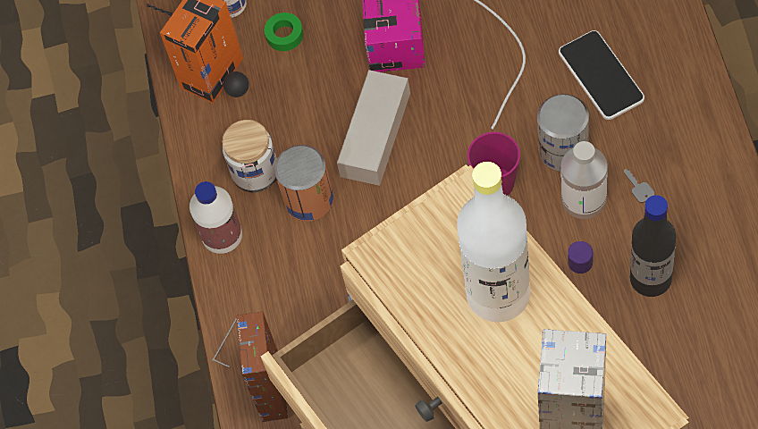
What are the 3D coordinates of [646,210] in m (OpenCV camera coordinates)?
(0.355, -0.005, 2.540)

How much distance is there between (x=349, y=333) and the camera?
2.452 meters

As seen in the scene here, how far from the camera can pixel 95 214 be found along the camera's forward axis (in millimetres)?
3904

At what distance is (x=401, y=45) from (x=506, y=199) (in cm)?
85.5

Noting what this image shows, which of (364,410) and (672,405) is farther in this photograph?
(364,410)

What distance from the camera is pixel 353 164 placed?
2821mm

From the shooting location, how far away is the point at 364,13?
289.3 centimetres

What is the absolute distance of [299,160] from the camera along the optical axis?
276.2 cm

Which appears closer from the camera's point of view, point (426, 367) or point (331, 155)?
point (426, 367)

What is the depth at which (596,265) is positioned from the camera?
9.068 ft

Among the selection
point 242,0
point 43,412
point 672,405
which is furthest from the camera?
point 43,412

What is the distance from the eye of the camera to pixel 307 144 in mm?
2900

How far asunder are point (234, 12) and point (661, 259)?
2.663 feet

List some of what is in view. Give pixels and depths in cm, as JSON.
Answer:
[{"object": "bottle", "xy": [584, 180], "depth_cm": 270.3}, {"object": "block", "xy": [374, 128], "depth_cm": 284.6}]

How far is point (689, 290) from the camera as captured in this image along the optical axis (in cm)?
273.3

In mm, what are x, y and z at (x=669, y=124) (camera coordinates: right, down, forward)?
(434, -134, 2855)

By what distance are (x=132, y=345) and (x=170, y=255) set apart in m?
0.204

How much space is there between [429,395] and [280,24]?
881 mm
